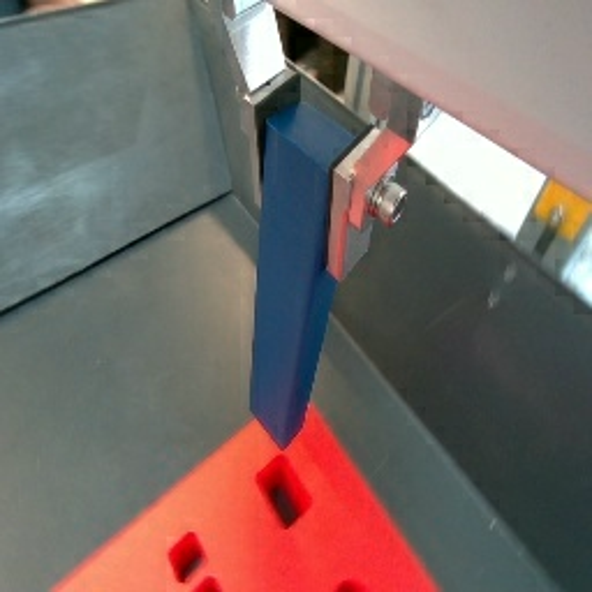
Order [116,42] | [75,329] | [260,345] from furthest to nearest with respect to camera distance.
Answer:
[116,42] > [75,329] > [260,345]

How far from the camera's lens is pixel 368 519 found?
249 millimetres

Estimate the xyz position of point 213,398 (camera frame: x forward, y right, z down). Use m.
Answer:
(0.342, -0.072, 0.073)

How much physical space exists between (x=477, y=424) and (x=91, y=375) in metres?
0.353

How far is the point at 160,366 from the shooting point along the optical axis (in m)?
0.356

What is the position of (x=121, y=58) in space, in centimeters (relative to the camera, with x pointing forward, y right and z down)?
(43.2, -20.3, -21.5)

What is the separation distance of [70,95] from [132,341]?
0.743 feet

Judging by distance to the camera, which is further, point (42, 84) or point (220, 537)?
point (42, 84)

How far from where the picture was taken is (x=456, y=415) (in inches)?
12.39

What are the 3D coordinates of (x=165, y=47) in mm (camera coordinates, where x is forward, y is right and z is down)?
(456, -158, -238)

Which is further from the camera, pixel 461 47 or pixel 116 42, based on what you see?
pixel 116 42

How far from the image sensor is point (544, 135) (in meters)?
0.062

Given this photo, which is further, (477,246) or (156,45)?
(156,45)

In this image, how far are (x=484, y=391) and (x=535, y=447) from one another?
0.044 m

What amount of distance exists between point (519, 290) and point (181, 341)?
303 millimetres

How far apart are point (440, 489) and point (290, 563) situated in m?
0.154

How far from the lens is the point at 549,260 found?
0.290 metres

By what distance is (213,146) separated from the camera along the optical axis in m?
0.481

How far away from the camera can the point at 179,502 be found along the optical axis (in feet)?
0.810

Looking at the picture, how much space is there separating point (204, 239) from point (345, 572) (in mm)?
319

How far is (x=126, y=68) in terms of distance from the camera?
17.08 inches

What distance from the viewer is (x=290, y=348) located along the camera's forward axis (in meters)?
0.171

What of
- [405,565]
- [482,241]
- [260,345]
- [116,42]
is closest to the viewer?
[260,345]
